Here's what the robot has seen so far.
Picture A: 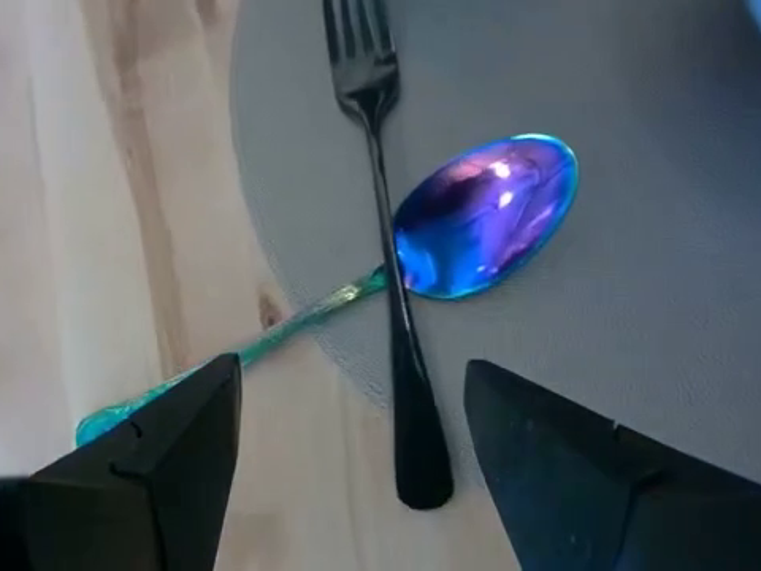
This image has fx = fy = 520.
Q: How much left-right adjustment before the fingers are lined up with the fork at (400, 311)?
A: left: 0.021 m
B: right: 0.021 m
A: B
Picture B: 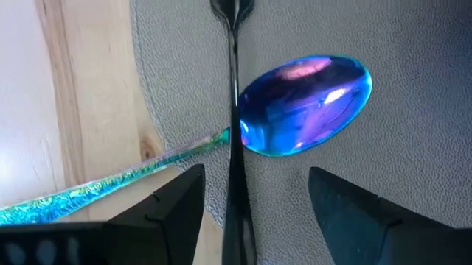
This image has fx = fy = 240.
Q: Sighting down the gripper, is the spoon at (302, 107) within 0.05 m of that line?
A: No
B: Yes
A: B
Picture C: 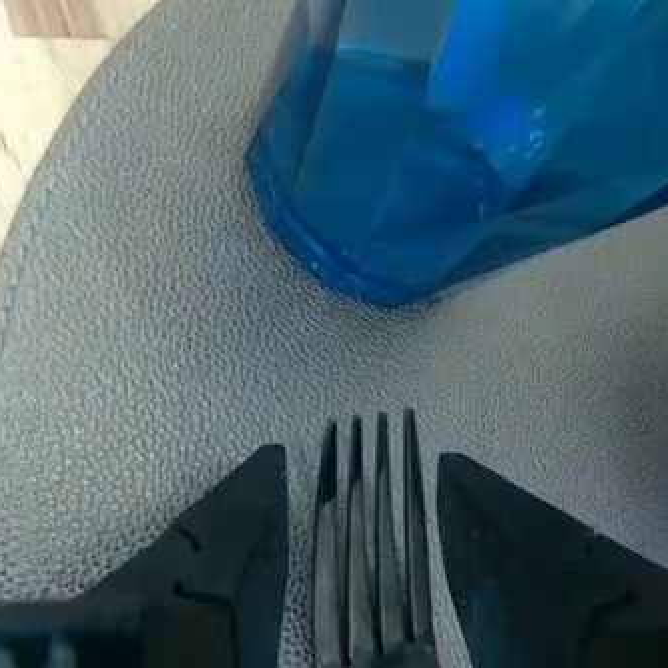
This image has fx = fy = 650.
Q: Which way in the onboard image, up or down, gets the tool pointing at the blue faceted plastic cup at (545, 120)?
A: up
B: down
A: A
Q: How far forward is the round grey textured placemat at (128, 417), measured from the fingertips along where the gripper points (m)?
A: 0.009 m
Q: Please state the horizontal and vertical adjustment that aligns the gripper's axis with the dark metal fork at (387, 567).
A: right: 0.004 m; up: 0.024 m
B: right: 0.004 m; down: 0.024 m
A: B
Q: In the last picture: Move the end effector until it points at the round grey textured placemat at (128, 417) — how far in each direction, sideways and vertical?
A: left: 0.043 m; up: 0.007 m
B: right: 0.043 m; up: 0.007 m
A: A
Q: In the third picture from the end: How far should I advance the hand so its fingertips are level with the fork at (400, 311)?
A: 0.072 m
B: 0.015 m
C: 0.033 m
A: A
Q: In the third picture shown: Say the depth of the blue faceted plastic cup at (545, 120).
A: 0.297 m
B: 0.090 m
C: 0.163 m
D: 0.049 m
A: B
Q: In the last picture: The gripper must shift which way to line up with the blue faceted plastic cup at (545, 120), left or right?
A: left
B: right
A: B
